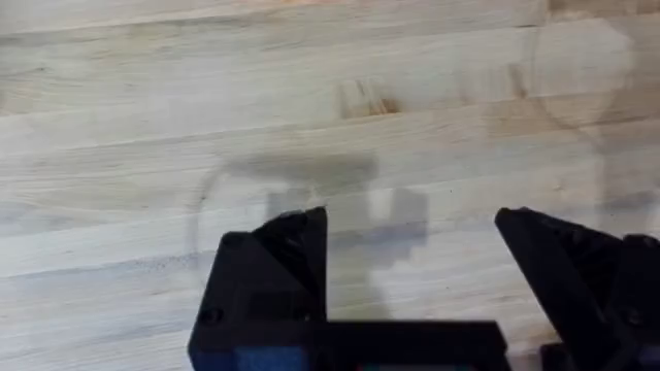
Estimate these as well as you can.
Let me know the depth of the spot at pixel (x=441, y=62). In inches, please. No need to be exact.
18 inches
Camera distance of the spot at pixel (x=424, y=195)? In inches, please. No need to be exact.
19 inches
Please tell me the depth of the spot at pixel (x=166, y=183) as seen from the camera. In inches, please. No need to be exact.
18 inches
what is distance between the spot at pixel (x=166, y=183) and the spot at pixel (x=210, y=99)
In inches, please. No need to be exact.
4 inches
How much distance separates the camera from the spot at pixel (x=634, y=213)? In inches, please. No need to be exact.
19 inches
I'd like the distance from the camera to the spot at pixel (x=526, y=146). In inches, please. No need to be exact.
19 inches
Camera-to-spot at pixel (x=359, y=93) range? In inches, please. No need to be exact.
18 inches
